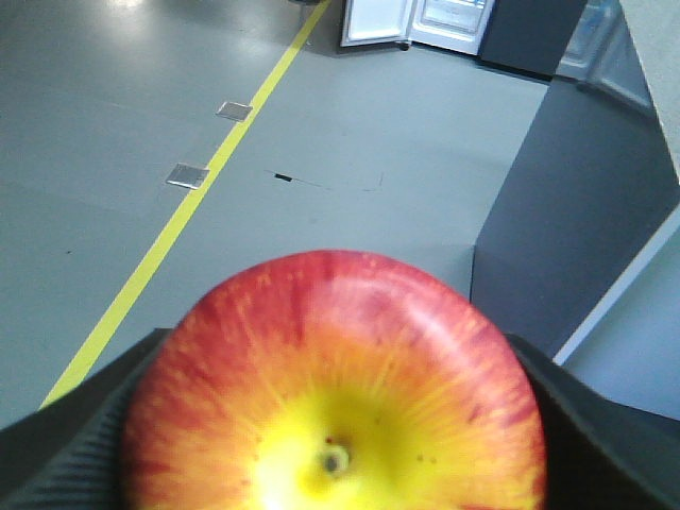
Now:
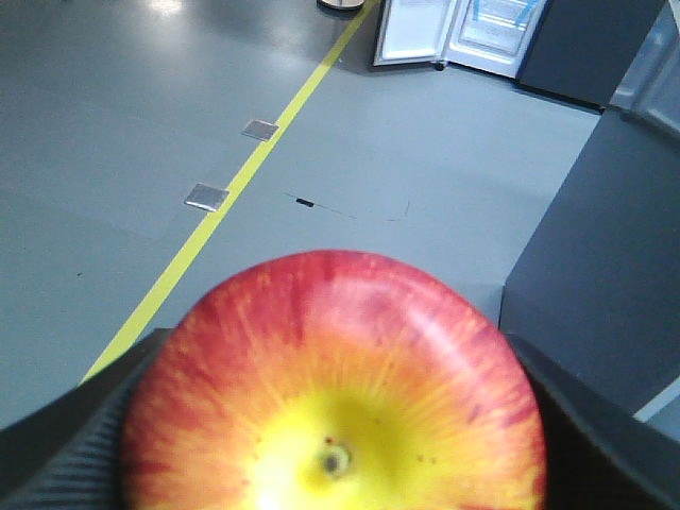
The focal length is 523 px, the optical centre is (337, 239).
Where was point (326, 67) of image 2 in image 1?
[295, 50]
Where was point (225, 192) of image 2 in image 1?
[205, 171]
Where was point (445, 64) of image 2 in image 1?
[410, 43]
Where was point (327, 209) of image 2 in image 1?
[306, 183]
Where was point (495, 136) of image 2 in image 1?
[460, 110]
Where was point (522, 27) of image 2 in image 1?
[480, 5]
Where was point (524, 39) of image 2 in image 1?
[483, 17]
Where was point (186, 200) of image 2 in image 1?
[167, 179]
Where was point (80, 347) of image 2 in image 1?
[75, 320]
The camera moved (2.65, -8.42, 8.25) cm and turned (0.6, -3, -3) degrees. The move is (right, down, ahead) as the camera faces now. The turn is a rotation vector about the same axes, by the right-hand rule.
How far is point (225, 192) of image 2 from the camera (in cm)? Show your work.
Same point in image 1: (205, 171)
Lens distortion: small
Corrected for the turn = (205, 171) rotated by (-0.6, 3, 3) degrees = (237, 171)
Parallax in y = 171 − 192 = -21 px
Pixels from centre = 171 − 239 = -68 px
Depth = (focal length × move down − pixels from centre × move ahead) ÷ parallax = (523 × (-8.42) − (-68) × 8.25) ÷ (-21) = (-4403.66 − (-561)) ÷ (-21) = -3842.66 ÷ (-21) = 183.0 cm
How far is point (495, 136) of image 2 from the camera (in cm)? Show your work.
Same point in image 1: (460, 110)
Lens distortion: small
Corrected for the turn = (460, 110) rotated by (-0.6, 3, 3) degrees = (495, 121)
Parallax in y = 121 − 136 = -15 px
Pixels from centre = 121 − 239 = -118 px
Depth = (focal length × move down − pixels from centre × move ahead) ÷ parallax = (523 × (-8.42) − (-118) × 8.25) ÷ (-15) = (-4403.66 − (-973.5)) ÷ (-15) = -3430.16 ÷ (-15) = 228.7 cm
